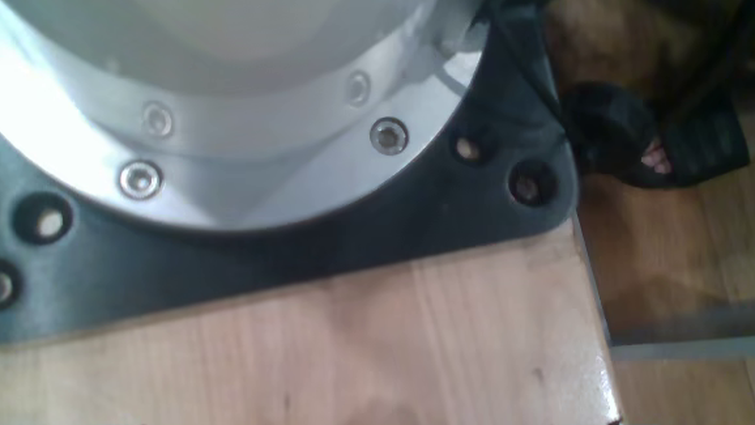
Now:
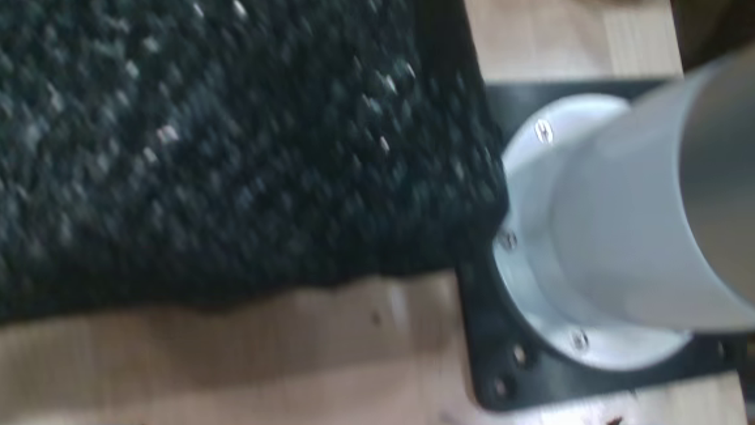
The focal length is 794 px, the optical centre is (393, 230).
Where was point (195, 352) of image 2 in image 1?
out of view
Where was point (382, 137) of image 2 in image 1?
out of view
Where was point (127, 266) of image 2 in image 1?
out of view
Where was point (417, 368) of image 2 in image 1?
out of view
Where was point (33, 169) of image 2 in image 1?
out of view
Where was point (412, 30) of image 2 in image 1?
out of view
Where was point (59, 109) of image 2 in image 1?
out of view
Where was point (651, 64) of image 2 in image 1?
out of view
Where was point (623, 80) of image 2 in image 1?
out of view
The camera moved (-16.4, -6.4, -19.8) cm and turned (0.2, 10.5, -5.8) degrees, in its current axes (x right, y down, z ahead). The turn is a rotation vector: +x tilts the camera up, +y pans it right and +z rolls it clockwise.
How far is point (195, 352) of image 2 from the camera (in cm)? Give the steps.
In image 1: out of view, so can't triangulate
Depth ≈ 31.2 cm
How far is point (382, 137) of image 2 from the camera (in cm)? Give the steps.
In image 1: out of view, so can't triangulate
Depth ≈ 24.6 cm
